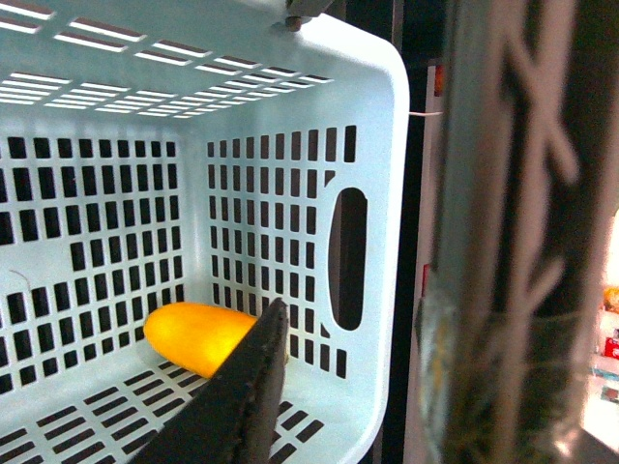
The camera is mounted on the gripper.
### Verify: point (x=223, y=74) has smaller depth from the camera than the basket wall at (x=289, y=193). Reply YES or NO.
YES.

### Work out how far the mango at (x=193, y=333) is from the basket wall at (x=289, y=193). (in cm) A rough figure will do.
~13 cm

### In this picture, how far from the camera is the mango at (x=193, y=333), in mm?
I'd estimate 300 mm.

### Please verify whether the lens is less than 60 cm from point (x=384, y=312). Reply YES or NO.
YES.

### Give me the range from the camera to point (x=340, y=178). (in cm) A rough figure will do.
I'd say 27 cm.

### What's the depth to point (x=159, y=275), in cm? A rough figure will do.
It's roughly 34 cm from the lens.

